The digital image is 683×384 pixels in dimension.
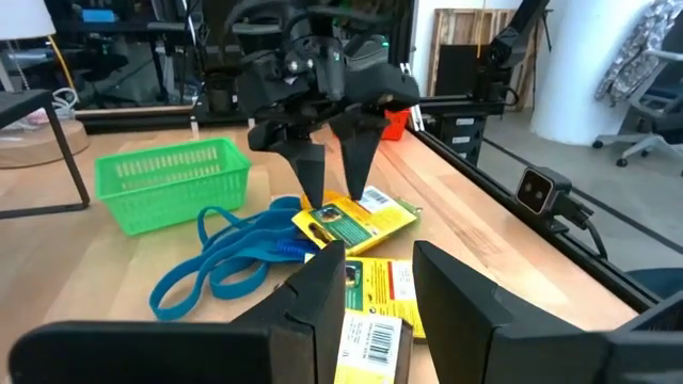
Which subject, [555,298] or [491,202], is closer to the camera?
[555,298]

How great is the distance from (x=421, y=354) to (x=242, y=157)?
0.905 feet

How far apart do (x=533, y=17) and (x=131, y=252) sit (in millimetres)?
795

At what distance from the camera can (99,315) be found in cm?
26.1

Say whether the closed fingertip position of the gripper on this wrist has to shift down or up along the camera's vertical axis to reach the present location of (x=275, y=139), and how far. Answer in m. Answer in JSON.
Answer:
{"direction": "up", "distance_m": 0.077}

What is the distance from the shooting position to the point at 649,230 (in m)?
1.873

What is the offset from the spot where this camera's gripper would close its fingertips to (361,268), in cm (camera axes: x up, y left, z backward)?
(-4.3, -0.4, -17.8)

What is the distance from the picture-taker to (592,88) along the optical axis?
8.463ft

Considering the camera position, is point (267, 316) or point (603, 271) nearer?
point (267, 316)

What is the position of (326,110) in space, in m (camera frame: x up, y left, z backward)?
(0.078, 0.017, -0.323)

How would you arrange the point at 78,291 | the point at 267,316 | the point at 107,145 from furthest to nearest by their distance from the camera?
the point at 107,145 > the point at 78,291 > the point at 267,316

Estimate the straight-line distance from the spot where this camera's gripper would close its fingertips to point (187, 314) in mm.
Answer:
217

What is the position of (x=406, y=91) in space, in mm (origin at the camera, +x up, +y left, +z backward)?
(90, -54, -304)

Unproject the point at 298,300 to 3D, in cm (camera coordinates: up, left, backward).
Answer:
(-2.1, 0.9, -6.7)

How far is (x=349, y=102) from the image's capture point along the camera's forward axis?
31.2 cm

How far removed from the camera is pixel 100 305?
0.269 m

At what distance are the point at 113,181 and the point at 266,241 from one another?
0.198 meters

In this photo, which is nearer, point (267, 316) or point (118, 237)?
point (267, 316)

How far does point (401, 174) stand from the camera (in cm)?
50.2

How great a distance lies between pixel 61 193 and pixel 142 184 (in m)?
0.104

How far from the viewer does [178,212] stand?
0.358 meters

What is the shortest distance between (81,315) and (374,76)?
298 mm

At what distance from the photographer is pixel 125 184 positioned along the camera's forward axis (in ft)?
1.301

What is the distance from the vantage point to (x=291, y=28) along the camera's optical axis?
0.944ft

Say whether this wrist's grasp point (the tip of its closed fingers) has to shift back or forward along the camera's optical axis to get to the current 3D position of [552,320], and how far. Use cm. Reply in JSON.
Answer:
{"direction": "back", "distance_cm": 4.9}

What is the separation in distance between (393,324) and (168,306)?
0.574ft

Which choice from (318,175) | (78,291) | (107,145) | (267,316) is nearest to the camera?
(267,316)
